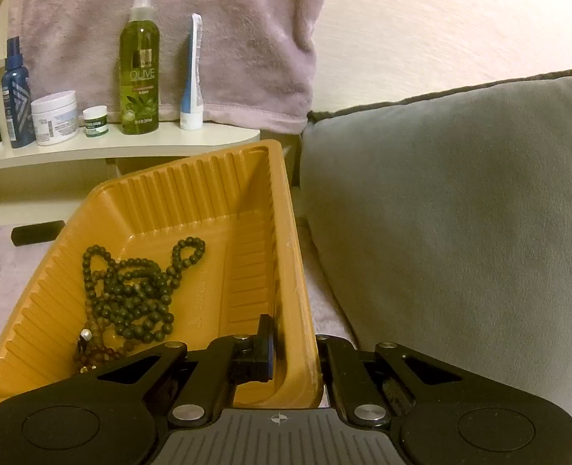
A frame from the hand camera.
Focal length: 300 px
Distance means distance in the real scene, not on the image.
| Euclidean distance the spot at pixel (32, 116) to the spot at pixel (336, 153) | 38.0cm |
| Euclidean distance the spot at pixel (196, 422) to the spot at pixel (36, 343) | 17.0cm |
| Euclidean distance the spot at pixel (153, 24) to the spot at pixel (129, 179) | 17.6cm |
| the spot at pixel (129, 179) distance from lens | 29.7cm |
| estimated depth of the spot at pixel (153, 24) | 26.5cm |
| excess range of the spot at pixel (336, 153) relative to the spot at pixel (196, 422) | 24.4cm |
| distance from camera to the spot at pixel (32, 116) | 28.5cm |
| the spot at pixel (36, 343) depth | 14.2cm |
